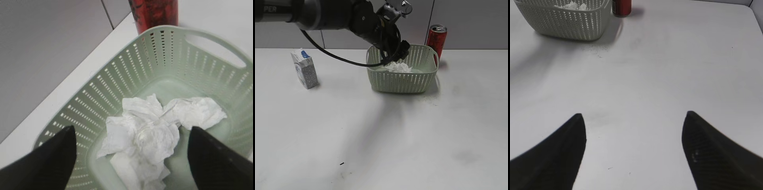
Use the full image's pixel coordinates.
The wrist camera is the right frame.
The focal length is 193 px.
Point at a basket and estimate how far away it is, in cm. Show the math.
Pixel: (569, 22)
Endpoints: (526, 20), (607, 20)
Span in the image = 607 - 526 = 81 px
Physical span: about 18.1 cm
Depth = focal length * physical span / span in the image = 193 * 18.1 / 81 = 43.1 cm
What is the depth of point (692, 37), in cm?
46.5
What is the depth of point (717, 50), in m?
0.44
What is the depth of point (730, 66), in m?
0.41
